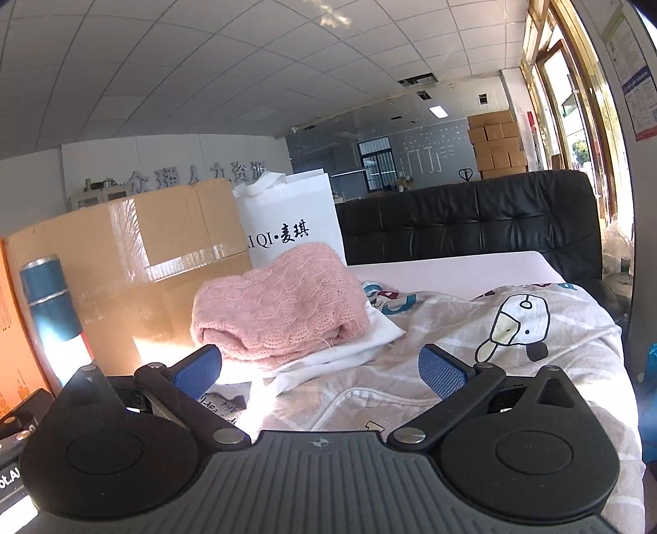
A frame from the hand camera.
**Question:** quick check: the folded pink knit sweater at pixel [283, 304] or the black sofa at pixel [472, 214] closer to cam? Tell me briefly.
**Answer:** Going with the folded pink knit sweater.

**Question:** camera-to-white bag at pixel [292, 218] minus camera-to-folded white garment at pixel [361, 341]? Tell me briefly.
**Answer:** The gap is 11.9 inches.

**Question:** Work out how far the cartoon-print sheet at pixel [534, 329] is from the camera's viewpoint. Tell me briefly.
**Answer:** About 9.1 inches.

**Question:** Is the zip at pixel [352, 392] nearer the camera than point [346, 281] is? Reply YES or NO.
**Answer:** YES

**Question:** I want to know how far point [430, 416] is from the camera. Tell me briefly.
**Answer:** Looks like 2.5 inches.

